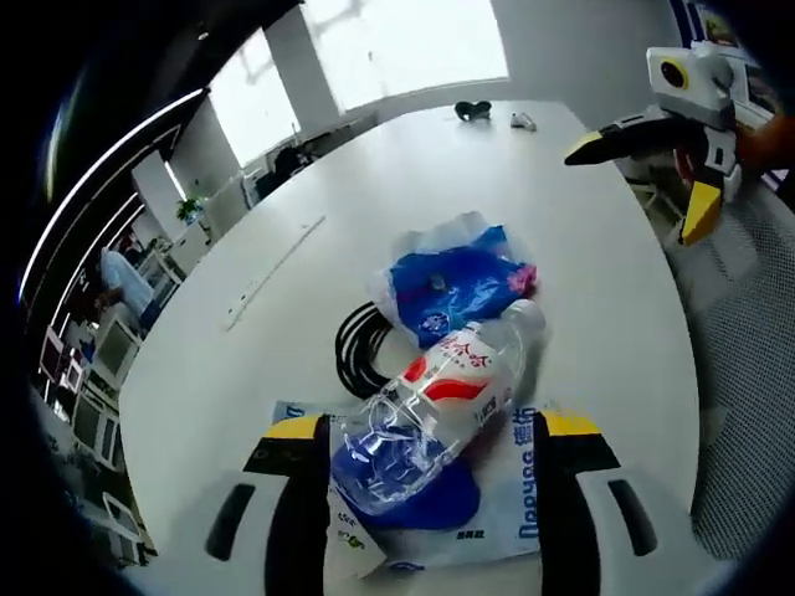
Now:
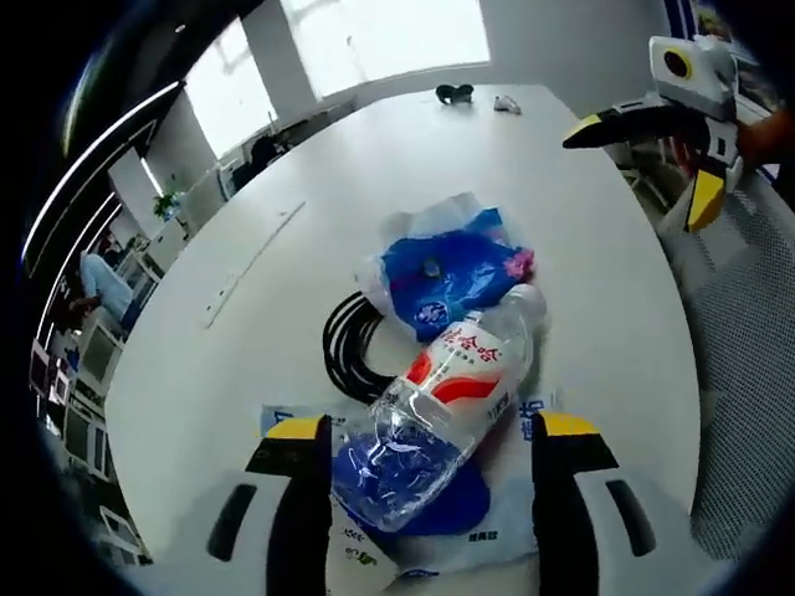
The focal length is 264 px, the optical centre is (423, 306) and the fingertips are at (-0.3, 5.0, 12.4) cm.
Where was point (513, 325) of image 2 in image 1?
[510, 337]
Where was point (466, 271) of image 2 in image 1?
[470, 284]
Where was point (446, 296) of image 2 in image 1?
[449, 307]
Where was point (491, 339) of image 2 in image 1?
[483, 348]
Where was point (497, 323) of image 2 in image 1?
[497, 335]
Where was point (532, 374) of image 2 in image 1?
[527, 384]
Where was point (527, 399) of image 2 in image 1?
[521, 406]
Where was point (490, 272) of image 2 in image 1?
[493, 286]
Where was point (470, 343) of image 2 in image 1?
[463, 349]
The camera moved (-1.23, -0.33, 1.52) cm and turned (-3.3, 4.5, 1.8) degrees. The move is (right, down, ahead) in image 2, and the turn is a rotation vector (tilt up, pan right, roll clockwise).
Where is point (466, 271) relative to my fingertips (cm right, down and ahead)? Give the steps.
Match in image 1: (470, 284)
Lens distortion: small
Corrected for the turn = (470, 284) rotated by (3.3, -4.5, -1.8) degrees = (448, 268)
Shift in x = 448 − 466 = -18 px
Pixels from centre = 448 − 423 = 25 px
Depth = (focal length × move right − pixels from centre × move ahead) ÷ shift = (264 × (-1.23) − 25 × 1.52) ÷ (-18) = (-324.72 − 38) ÷ (-18) = -362.72 ÷ (-18) = 20.2 cm
Right of the camera = (x − centre x) × depth ÷ focal length = (466 − 423) × 20.2 ÷ 264 = 3.3 cm
Down from the camera = (y − centre y) × depth ÷ focal length = (271 − 306) × 20.2 ÷ 264 = -2.7 cm
Offset = (right, down, depth) − fingertips = (3.3, -2.7, 20.2) − (-0.3, 5.0, 12.4) = (3.6, -7.7, 7.8) cm
Between the fingers? no
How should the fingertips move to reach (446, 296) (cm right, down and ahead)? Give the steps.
Match in image 1: (449, 307)
Lens distortion: small
Corrected for the turn = (449, 307) rotated by (3.3, -4.5, -1.8) degrees = (428, 291)
Shift in x = 428 − 446 = -18 px
Pixels from centre = 428 − 423 = 5 px
Depth = (focal length × move right − pixels from centre × move ahead) ÷ shift = (264 × (-1.23) − 5 × 1.52) ÷ (-18) = (-324.72 − 7.6) ÷ (-18) = -332.32 ÷ (-18) = 18.5 cm
Right of the camera = (x − centre x) × depth ÷ focal length = (446 − 423) × 18.5 ÷ 264 = 1.6 cm
Down from the camera = (y − centre y) × depth ÷ focal length = (296 − 306) × 18.5 ÷ 264 = -0.7 cm
Offset = (right, down, depth) − fingertips = (1.6, -0.7, 18.5) − (-0.3, 5.0, 12.4) = (1.9, -5.7, 6.1) cm
Between the fingers? no
